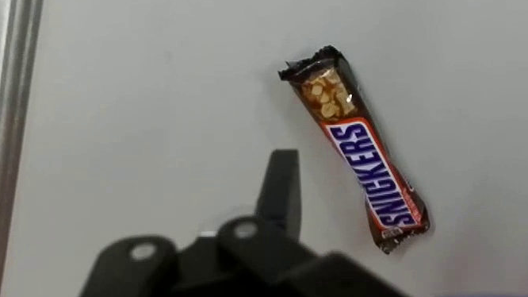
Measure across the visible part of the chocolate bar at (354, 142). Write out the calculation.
Physical span ≈ 12.3 cm
Endpoints: (306, 57), (409, 237)
Span in the image = √((409 − 306)² + (237 − 57)²) = 207 px
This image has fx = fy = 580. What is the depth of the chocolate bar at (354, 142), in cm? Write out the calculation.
Distance = focal length × physical span / span in the image = 580 × 12.3 / 207 = 34.5 cm
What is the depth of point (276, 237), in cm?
11.4
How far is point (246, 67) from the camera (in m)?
0.33
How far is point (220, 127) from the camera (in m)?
0.34
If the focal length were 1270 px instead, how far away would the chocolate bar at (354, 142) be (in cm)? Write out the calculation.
Distance = focal length × physical span / span in the image = 1270 × 12.3 / 207 = 75.5 cm
